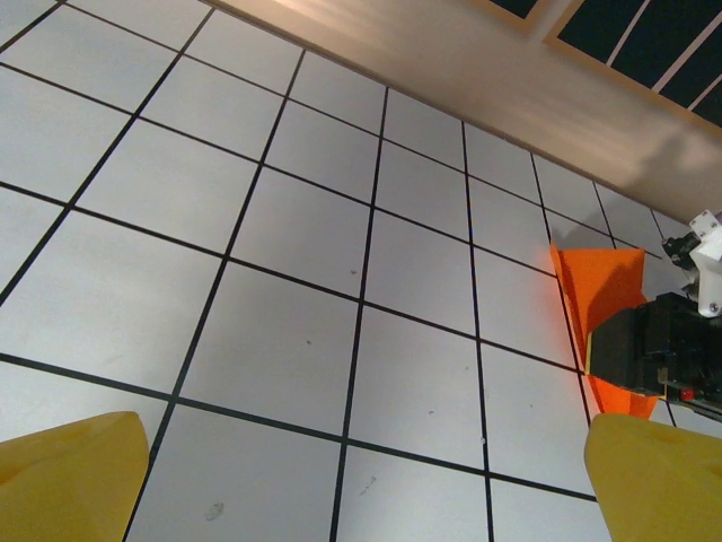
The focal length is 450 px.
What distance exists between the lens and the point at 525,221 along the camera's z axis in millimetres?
465

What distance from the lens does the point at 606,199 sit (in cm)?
56.8

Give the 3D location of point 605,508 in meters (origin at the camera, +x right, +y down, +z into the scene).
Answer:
(0.050, 0.048, 0.090)

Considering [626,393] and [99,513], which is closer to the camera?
[99,513]

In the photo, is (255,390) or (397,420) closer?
(255,390)

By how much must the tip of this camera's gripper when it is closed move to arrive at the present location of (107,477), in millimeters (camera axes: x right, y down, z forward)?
(-47, 3, -13)

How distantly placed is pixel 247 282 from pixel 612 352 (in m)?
0.268

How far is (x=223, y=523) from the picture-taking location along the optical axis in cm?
21.6

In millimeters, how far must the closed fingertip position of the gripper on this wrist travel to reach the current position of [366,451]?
185

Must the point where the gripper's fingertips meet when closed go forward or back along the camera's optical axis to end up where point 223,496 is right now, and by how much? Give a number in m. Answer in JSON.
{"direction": "forward", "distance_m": 0.129}

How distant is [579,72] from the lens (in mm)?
512

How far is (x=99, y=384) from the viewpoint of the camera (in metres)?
0.228

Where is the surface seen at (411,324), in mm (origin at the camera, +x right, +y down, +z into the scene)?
(39, 38, 331)

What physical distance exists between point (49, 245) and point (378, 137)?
0.300 meters

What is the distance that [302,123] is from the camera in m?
0.411

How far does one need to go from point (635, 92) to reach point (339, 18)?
358 millimetres

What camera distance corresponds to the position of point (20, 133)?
0.290 metres

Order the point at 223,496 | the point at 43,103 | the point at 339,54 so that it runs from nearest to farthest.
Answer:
the point at 223,496, the point at 43,103, the point at 339,54

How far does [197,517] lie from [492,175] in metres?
0.421

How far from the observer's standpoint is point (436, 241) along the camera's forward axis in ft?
1.289

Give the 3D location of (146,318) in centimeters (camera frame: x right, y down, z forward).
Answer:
(-12.3, 2.6, 25.6)

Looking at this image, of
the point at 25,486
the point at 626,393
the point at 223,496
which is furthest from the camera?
the point at 626,393

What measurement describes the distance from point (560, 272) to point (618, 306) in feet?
0.206

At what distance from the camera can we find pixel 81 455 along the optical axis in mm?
74

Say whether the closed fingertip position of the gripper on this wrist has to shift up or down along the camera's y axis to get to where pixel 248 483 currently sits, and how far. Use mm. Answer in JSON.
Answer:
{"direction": "down", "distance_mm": 75}

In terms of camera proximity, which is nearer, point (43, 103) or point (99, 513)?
point (99, 513)

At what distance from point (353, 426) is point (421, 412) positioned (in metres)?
0.050
